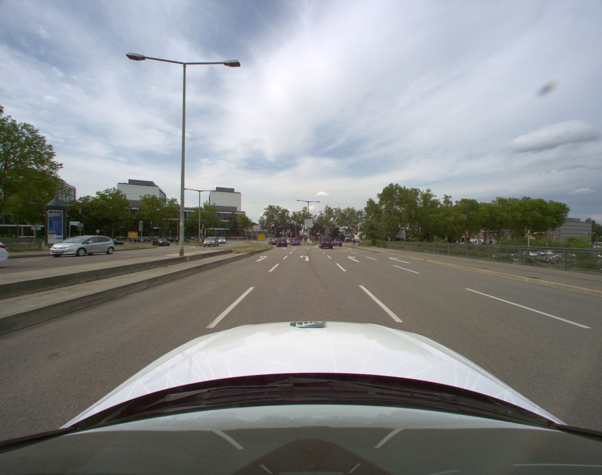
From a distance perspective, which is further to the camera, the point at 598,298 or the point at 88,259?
the point at 88,259

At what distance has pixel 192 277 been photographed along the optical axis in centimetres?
859

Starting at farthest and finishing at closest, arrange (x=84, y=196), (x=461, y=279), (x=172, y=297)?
1. (x=84, y=196)
2. (x=461, y=279)
3. (x=172, y=297)

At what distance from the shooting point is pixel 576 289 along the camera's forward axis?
6828 mm

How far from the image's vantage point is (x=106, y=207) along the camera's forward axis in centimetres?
6045

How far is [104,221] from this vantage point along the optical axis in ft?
210

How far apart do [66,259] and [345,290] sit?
16851 mm

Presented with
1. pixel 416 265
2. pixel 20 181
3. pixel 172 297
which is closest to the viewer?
pixel 172 297

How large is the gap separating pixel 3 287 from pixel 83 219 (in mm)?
75650

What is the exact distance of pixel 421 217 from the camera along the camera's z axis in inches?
2988

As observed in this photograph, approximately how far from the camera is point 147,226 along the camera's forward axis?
67.5 meters

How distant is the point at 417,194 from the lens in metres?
80.0

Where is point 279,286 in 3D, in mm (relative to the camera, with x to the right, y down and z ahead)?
(-803, 1510, 6908)

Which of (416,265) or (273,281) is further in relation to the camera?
(416,265)

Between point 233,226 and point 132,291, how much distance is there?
76329 millimetres

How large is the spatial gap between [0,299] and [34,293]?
0.53 meters

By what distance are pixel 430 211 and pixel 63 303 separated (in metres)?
87.8

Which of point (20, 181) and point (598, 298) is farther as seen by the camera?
point (20, 181)

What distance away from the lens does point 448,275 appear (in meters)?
9.26

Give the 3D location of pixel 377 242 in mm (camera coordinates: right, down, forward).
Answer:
(11999, 1036, 37683)

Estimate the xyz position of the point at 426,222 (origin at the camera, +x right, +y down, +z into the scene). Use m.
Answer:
(40.47, -4.51, 75.05)

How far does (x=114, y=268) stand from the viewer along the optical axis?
7336 millimetres

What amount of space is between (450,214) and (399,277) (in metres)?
86.3
